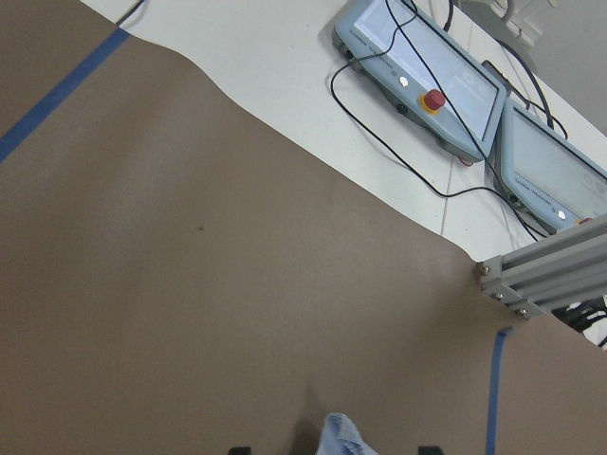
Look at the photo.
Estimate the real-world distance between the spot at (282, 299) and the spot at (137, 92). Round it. Straight line: 0.18 meters.
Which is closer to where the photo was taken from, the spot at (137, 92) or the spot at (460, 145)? The spot at (137, 92) is the nearer one.
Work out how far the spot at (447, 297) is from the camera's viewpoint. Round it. Roughly 0.38 meters from the viewpoint.
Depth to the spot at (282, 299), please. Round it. It's 0.30 meters away.
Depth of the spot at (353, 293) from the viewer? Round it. The spot at (353, 293) sits about 0.34 meters away.
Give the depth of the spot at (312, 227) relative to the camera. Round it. It's about 0.34 meters away.
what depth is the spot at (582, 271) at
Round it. It's 0.35 meters away.
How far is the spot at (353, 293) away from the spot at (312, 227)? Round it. roughly 0.06 meters
